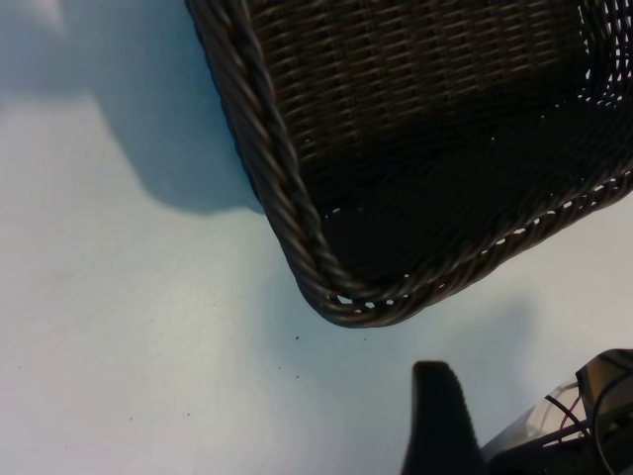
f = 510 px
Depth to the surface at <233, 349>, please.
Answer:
Depth: 25.5 cm.
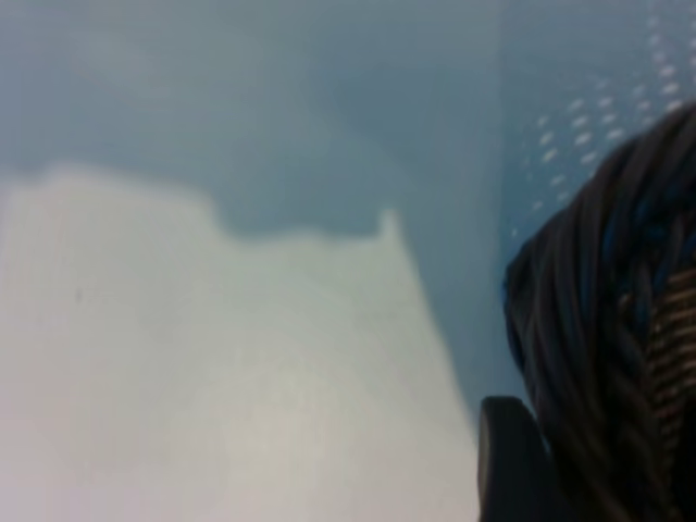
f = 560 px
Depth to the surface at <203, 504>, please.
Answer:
Depth: 14.2 cm.
